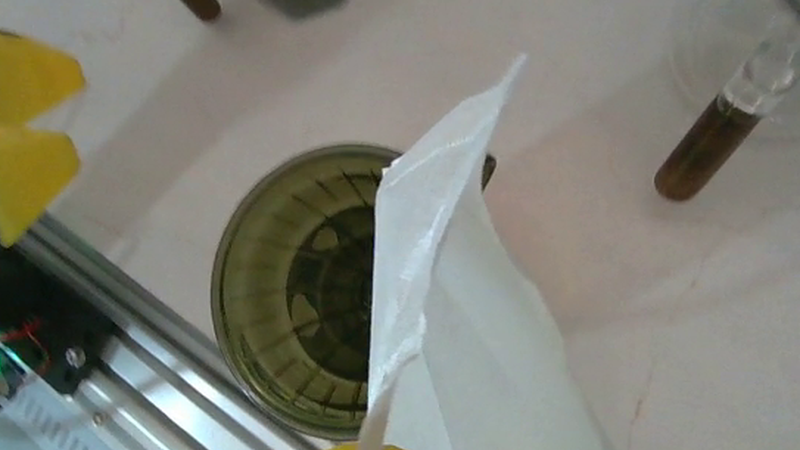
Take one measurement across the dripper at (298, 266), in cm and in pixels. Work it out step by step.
Real size ≈ 10.1 cm
Edges: (278, 423), (313, 150)
Size in pixels = √((313 - 278)² + (423 - 150)²) = 275 px
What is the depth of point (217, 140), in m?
0.426
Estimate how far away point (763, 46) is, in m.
0.224
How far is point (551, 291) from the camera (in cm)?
33.9
